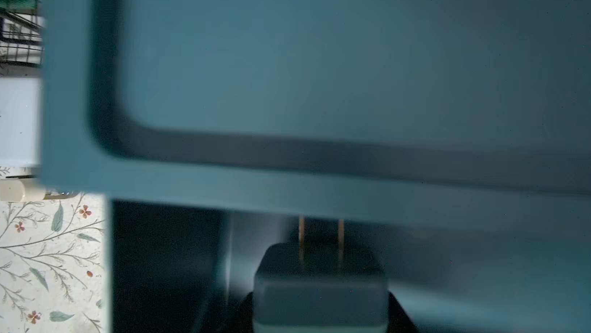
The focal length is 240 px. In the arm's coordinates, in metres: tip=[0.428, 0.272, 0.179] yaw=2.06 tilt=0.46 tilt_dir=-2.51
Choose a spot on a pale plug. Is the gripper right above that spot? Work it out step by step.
Pale plug: pixel (319, 314)
Spot straight below the gripper: (325, 305)
Gap right in the picture ≈ 0.000 m
Gap up in the picture ≈ 0.013 m (measured in the arm's xy plane; from this camera angle, the point appears below the landing spot)
Picture right, in the arm's axes = (cos(yaw), sin(yaw)) = (cos(2.06), sin(2.06)) = (-0.470, 0.883)
Picture up, in the arm's axes = (-sin(yaw), cos(yaw)) = (-0.883, -0.470)
Move = gap right × picture right + gap up × picture up = 0.000 × (-0.470, 0.883) + 0.013 × (-0.883, -0.470) = (-0.011, -0.006) m
Target = tip + move = (0.428, 0.272) + (-0.011, -0.006) = (0.417, 0.266) m
Length of the move = √((-0.011)² + (-0.006)²) = 0.013 m
Lined up (within 0.02 m)? 0.013 < 0.02, so yes
